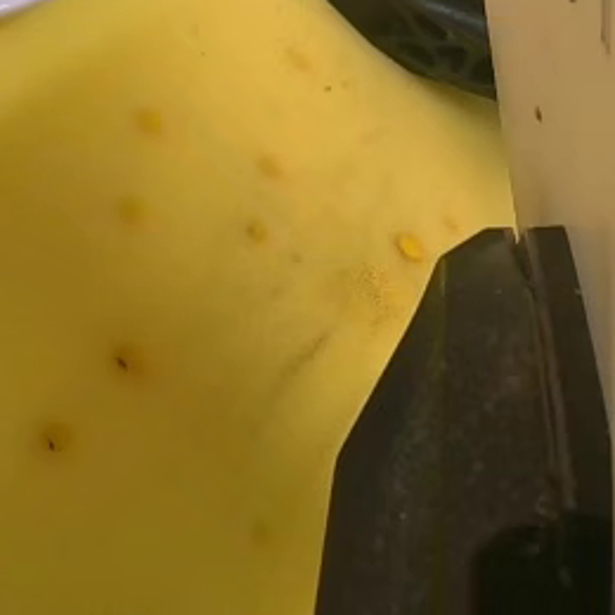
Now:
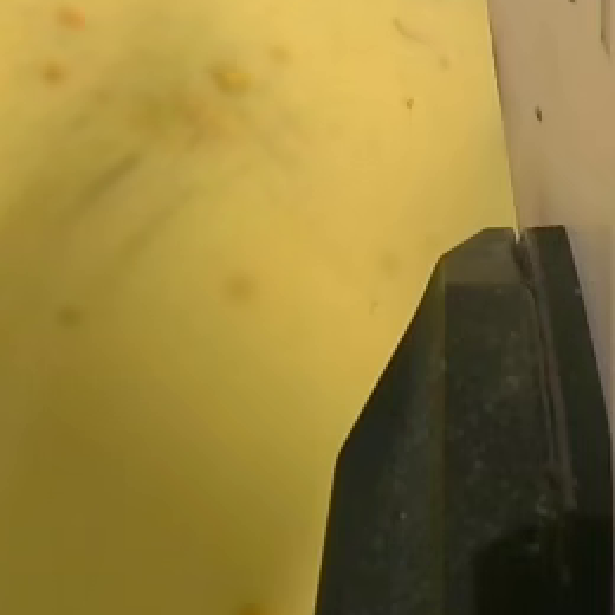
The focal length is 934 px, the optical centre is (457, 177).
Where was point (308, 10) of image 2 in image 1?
[470, 171]
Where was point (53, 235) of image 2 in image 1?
[245, 417]
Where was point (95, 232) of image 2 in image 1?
[284, 417]
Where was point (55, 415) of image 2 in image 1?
out of view
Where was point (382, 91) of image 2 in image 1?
hidden
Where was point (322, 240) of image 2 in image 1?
hidden
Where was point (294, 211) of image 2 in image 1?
hidden
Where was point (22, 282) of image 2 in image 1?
[216, 475]
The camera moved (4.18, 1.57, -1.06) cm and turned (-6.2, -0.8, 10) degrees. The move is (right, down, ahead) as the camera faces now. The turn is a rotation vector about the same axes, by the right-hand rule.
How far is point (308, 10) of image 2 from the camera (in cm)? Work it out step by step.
In image 1: (470, 171)
Lens distortion: small
Without the rotation = (470, 171) rotated by (6.2, 0.8, -10) degrees = (473, 67)
Parallax in x = 473 - 308 = 165 px
Pixels from centre = 473 - 457 = 16 px
Depth = (focal length * move right - pixels from centre * move ahead) / parallax = (934 * 4.18 - 16 * (-1.06)) / 165 = (3904.12 - (-16.96)) / 165 = 3921.08 / 165 = 23.8 cm
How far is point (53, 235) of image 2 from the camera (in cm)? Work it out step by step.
In image 1: (245, 417)
Lens distortion: small
Without the rotation = (245, 417) rotated by (6.2, 0.8, -10) degrees = (298, 343)
Parallax in x = 298 - 53 = 245 px
Pixels from centre = 298 - 457 = -159 px
Depth = (focal length * move right - pixels from centre * move ahead) / parallax = (934 * 4.18 - (-159) * (-1.06)) / 245 = (3904.12 - 168.54) / 245 = 3735.58 / 245 = 15.2 cm
